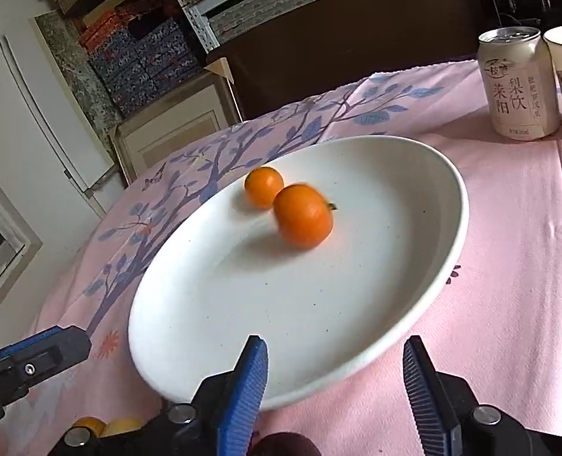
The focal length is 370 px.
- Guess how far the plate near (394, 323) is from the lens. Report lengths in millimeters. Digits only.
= 146
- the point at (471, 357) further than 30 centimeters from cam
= No.
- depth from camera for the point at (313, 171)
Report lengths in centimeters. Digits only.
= 33.5
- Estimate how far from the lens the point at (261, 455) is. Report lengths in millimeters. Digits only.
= 145
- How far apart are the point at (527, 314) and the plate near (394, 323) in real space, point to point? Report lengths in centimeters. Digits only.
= 7.3
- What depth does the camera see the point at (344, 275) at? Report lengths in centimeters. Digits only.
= 23.1
